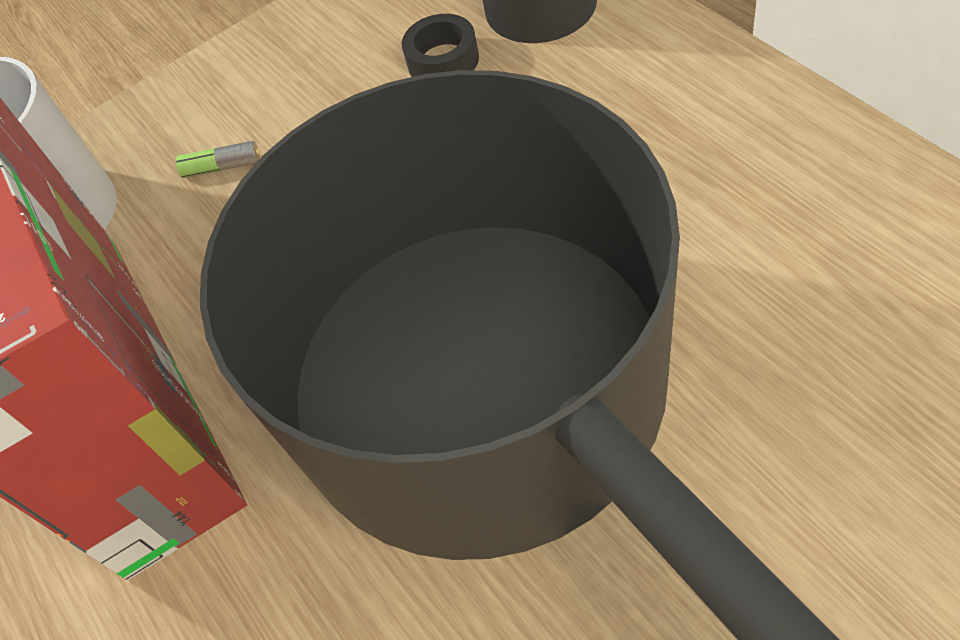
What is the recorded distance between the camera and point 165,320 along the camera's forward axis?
0.531 metres

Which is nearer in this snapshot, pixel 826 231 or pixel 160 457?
pixel 160 457

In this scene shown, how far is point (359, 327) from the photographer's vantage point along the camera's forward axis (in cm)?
50.2

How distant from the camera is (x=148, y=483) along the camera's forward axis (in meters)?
0.404

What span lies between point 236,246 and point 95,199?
0.639 feet

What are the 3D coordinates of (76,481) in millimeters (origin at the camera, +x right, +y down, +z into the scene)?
(-164, 66, 378)

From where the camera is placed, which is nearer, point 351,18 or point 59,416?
point 59,416

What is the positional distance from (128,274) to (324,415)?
6.35 inches

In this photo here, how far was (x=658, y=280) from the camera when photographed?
0.432 metres

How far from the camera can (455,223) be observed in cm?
52.3

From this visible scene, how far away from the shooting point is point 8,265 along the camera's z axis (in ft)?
1.102

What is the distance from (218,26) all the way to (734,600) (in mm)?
1700

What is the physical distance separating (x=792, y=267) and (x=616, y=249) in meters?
0.093

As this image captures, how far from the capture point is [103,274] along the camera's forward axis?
45.1cm

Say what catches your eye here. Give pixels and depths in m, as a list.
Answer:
- pot (473, 327): 0.491 m
- battery (217, 159): 0.579 m

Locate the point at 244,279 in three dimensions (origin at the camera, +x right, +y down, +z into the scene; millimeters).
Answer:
(-109, -19, 430)

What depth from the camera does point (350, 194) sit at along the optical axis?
478mm

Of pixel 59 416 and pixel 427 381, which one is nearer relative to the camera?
pixel 59 416
